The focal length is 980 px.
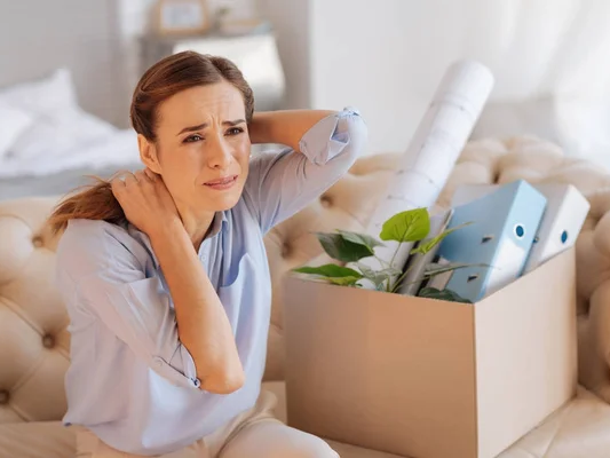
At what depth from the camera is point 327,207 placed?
80.4 inches

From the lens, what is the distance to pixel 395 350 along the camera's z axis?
158cm

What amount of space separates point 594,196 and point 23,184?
2.33 metres

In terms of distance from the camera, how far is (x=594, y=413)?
68.0 inches

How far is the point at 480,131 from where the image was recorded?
163 inches

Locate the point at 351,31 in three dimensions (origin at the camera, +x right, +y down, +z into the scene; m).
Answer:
(0.23, -0.97, 4.81)

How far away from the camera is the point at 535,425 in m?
1.68

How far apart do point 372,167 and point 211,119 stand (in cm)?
80

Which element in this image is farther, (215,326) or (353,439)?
(353,439)

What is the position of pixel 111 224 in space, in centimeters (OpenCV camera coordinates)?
(-28, -1, 142)

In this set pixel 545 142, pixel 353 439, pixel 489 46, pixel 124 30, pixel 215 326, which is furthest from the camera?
pixel 124 30

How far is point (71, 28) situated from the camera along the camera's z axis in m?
5.00

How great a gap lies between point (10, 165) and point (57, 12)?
1375 mm

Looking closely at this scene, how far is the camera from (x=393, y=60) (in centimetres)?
460

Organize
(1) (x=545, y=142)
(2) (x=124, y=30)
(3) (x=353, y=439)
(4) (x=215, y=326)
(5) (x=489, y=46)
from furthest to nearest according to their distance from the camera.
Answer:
(2) (x=124, y=30) → (5) (x=489, y=46) → (1) (x=545, y=142) → (3) (x=353, y=439) → (4) (x=215, y=326)

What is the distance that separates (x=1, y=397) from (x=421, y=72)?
2.98m

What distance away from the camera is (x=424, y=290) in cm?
160

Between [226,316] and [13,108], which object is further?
[13,108]

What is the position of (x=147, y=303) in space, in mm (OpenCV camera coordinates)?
(-216, 102, 1337)

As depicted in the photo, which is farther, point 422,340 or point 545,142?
point 545,142

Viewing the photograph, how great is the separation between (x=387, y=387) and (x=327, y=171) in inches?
14.5

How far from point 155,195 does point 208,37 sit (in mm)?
3814

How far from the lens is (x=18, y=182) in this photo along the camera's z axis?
3.65 metres
